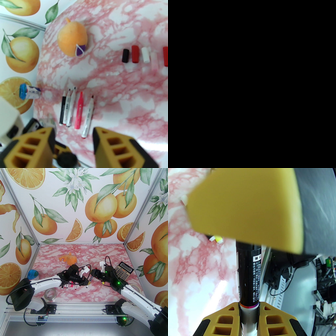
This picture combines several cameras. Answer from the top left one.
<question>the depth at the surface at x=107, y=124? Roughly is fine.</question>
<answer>256 mm</answer>
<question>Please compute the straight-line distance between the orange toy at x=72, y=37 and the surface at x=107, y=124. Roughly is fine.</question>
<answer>245 mm</answer>
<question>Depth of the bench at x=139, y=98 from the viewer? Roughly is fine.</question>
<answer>207 mm</answer>
